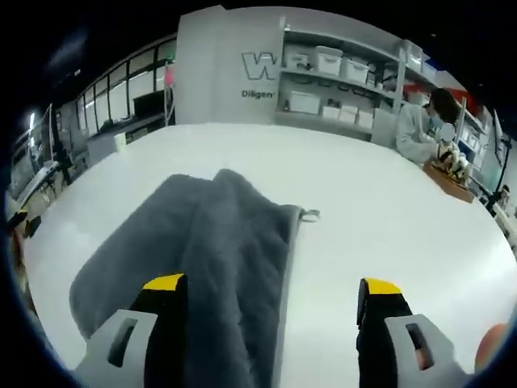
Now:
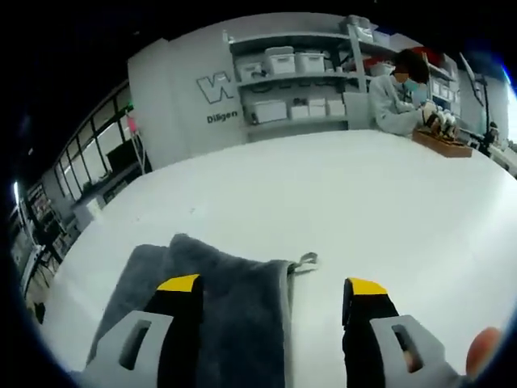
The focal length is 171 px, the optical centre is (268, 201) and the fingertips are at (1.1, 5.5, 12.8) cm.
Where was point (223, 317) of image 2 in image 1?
[247, 235]
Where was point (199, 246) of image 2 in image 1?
[240, 179]
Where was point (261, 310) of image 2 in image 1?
[276, 233]
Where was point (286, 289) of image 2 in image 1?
[295, 228]
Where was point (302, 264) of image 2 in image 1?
[308, 214]
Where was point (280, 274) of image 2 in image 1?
[293, 214]
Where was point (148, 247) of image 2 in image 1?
[184, 177]
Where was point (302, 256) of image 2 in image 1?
[309, 210]
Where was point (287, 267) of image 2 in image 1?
[299, 212]
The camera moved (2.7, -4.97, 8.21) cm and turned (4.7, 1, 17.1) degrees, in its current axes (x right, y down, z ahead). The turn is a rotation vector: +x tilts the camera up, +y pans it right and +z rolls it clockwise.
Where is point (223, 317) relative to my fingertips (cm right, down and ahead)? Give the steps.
In image 1: (247, 235)
Lens distortion: too large to triangulate
Depth ~ 14.0 cm
Right of the camera ~ -4.6 cm
Down from the camera ~ 11.7 cm
From the fingertips = (right, down, depth) - fingertips = (-4.6, 11.7, 14.0) - (1.1, 5.5, 12.8) = (-5.7, 6.2, 1.2) cm
Is that point where the fingertips would close? no
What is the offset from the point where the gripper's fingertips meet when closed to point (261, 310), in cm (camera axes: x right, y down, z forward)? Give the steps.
In image 1: (276, 233)
Lens distortion: too large to triangulate
Depth ~ 14.1 cm
Right of the camera ~ -0.7 cm
Down from the camera ~ 10.5 cm
From the fingertips = (right, down, depth) - fingertips = (-0.7, 10.5, 14.1) - (1.1, 5.5, 12.8) = (-1.8, 5.0, 1.3) cm
Is that point where the fingertips would close? no
